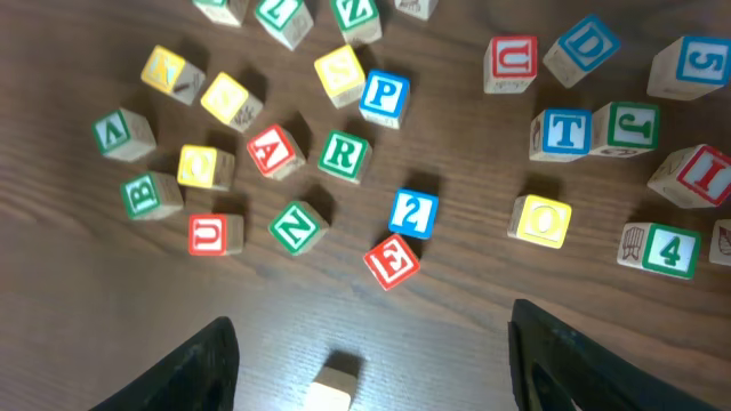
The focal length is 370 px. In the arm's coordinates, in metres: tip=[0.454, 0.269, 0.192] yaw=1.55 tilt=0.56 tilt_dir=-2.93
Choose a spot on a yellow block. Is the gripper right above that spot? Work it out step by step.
Yellow block: pixel (338, 69)
Where the gripper would land: (397, 280)
Error right in the picture ≈ -0.041 m
Error up in the picture ≈ 0.153 m
Picture right, in the arm's axes = (cos(yaw), sin(yaw)) = (cos(1.55), sin(1.55)) = (0.021, 1.000)
Picture up, in the arm's axes = (-sin(yaw), cos(yaw)) = (-1.000, 0.021)
Move = error right × picture right + error up × picture up = -0.041 × (0.021, 1.000) + 0.153 × (-1.000, 0.021) = (-0.154, -0.038) m
Goal = tip + move = (0.454, 0.269) + (-0.154, -0.038) = (0.300, 0.231) m
Distance to move = √((-0.154)² + (-0.038)²) = 0.159 m
Lined up (within 0.02 m)? 0.159 ≥ 0.02, so no
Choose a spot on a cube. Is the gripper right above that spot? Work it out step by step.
Cube: pixel (587, 45)
Where the gripper would land: (397, 280)
Error right in the picture ≈ 0.130 m
Error up in the picture ≈ 0.159 m
Picture right, in the arm's axes = (cos(yaw), sin(yaw)) = (cos(1.55), sin(1.55)) = (0.021, 1.000)
Picture up, in the arm's axes = (-sin(yaw), cos(yaw)) = (-1.000, 0.021)
Move = error right × picture right + error up × picture up = 0.130 × (0.021, 1.000) + 0.159 × (-1.000, 0.021) = (-0.156, 0.133) m
Goal = tip + move = (0.454, 0.269) + (-0.156, 0.133) = (0.298, 0.402) m
Distance to move = √((-0.156)² + 0.133²) = 0.205 m
Lined up (within 0.02 m)? 0.205 ≥ 0.02, so no
